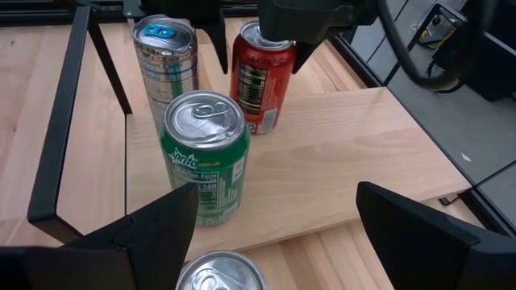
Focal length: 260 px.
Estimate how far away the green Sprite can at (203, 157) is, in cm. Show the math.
True size ≈ 5.9 cm
Endpoints: (163, 152), (246, 164)
Apparent size = √((246 - 163)² + (164 - 152)²) = 84 px
Depth = focal length · true size / apparent size = 260 · 5.9 / 84 = 18.3 cm
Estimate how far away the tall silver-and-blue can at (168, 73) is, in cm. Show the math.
True size ≈ 5.0 cm
Endpoints: (143, 80), (197, 66)
Apparent size = √((197 - 143)² + (80 - 66)²) = 56 px
Depth = focal length · true size / apparent size = 260 · 5.0 / 56 = 23.2 cm
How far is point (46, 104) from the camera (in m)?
0.385
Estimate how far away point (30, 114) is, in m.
0.370
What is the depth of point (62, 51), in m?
0.466
